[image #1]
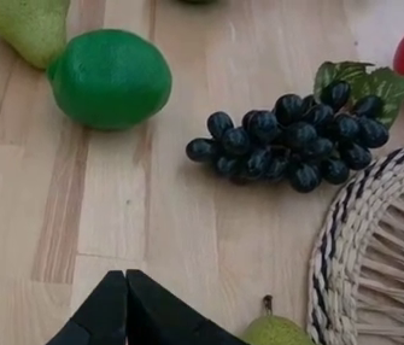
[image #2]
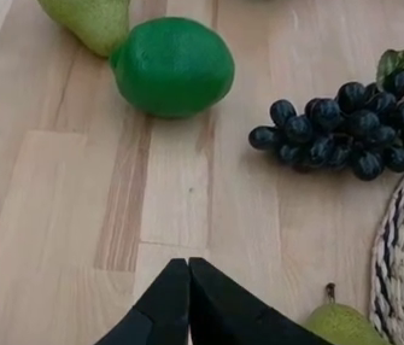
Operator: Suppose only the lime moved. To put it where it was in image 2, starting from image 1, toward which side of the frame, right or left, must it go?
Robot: right
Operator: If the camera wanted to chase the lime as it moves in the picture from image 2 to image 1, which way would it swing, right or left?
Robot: left
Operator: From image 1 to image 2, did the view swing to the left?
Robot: yes
